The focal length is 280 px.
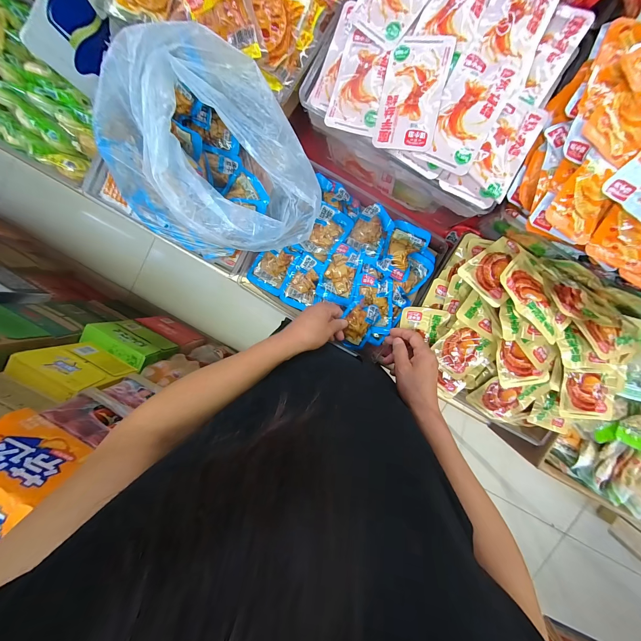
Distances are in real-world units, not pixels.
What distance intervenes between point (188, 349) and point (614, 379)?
4.147 feet

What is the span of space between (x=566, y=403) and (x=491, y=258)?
0.24m

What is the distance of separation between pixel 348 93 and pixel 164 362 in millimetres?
1019

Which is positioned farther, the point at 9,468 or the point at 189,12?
the point at 9,468

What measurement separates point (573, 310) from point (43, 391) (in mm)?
1142

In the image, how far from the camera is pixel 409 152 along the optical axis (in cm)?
35.3

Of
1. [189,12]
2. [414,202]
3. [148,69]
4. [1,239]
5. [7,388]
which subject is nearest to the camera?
[148,69]

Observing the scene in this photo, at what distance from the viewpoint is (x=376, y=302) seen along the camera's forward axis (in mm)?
485

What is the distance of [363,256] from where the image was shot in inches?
19.11

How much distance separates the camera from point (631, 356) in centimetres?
42.1

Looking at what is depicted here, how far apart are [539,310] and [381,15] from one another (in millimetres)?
422

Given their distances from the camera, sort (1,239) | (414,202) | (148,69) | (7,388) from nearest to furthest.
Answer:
(148,69), (414,202), (7,388), (1,239)

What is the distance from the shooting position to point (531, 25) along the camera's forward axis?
31.9 centimetres

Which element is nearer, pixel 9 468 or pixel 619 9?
pixel 619 9

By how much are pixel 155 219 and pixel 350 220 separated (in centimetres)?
30.8

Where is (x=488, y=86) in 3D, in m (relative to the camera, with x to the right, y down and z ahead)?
(0.197, -0.275, 0.323)

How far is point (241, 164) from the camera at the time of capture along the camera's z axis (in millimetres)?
428

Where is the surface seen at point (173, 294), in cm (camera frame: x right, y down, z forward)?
(-76.4, -13.3, 143.1)

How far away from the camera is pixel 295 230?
441 millimetres

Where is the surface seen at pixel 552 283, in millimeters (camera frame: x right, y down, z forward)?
(328, -52, 389)

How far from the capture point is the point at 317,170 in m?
0.48

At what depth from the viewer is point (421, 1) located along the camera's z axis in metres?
0.33
